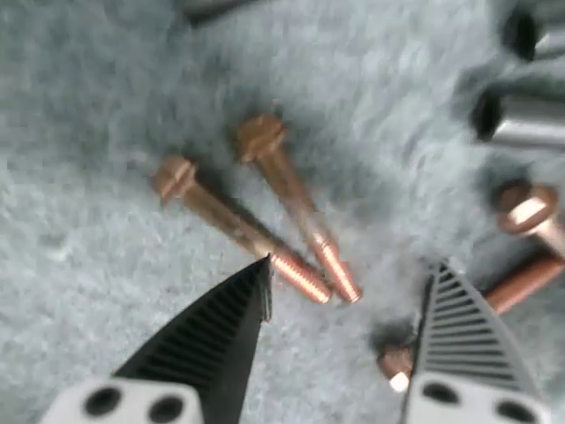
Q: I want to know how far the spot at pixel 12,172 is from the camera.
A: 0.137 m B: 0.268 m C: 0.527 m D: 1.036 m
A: A
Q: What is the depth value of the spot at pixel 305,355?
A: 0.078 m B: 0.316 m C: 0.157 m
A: C
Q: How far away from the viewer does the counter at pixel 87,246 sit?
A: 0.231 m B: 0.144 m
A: B
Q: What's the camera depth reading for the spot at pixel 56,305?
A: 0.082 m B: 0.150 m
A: B
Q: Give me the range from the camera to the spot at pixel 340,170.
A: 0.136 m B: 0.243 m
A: A
